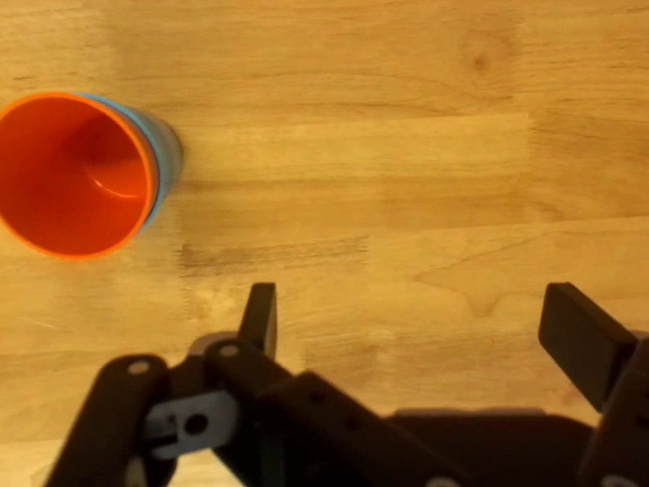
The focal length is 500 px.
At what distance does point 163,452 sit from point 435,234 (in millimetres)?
267

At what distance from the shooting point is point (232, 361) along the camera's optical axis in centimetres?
10.9

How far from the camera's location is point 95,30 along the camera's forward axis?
30.4cm

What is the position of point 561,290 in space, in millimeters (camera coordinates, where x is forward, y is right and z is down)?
(152, 72, 14)

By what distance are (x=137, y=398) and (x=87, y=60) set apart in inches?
11.05

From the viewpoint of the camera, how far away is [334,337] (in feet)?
1.202

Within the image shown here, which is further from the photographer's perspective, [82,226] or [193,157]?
[193,157]

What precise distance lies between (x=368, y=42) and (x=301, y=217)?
0.393ft

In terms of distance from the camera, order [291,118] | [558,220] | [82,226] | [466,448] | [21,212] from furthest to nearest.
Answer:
[558,220] > [291,118] > [82,226] > [21,212] > [466,448]

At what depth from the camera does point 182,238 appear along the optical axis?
343 mm

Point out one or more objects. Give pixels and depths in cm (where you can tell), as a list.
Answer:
- orange cup (67, 178): 28.9 cm
- blue cup (168, 153)

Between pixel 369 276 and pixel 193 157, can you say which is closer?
pixel 193 157

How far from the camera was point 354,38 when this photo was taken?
0.310 metres

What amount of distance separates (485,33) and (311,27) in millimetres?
108

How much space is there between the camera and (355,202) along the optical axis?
33.9 cm

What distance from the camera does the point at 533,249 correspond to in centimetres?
35.1

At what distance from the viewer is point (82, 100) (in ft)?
0.724

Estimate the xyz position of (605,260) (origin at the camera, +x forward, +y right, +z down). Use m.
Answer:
(0.355, 0.201, 0.012)
